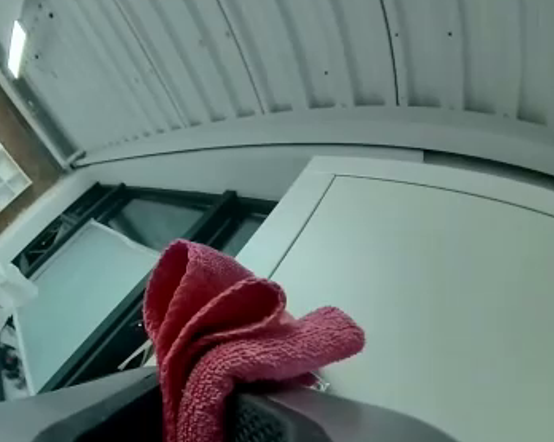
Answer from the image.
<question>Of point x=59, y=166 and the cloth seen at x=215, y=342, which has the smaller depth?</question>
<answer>cloth seen at x=215, y=342</answer>
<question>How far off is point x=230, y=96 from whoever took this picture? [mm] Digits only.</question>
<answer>1454</answer>
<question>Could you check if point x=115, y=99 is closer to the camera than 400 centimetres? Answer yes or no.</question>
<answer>yes</answer>
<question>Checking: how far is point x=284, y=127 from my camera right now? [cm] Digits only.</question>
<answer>130.7</answer>
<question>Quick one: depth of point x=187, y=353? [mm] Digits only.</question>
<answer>71</answer>
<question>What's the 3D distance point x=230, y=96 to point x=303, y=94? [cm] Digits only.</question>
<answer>47.8</answer>
